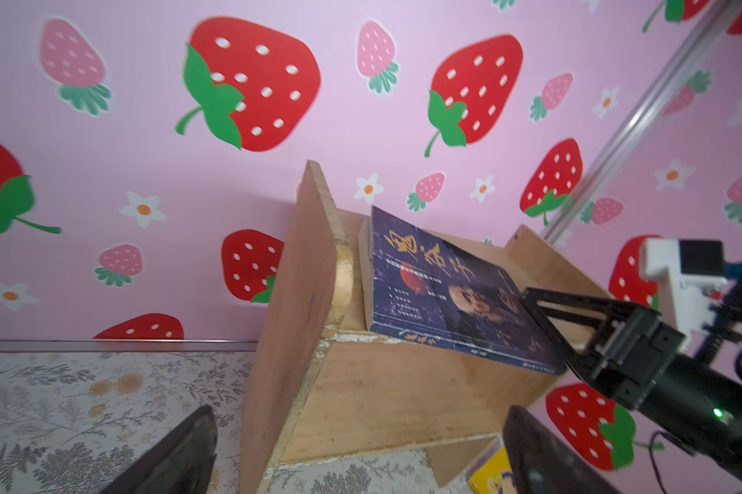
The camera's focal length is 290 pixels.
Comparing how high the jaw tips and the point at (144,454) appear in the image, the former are higher.
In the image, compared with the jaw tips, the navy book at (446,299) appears higher.
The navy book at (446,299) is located 8.0 inches from the end effector's fingertips.
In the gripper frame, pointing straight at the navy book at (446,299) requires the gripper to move down.
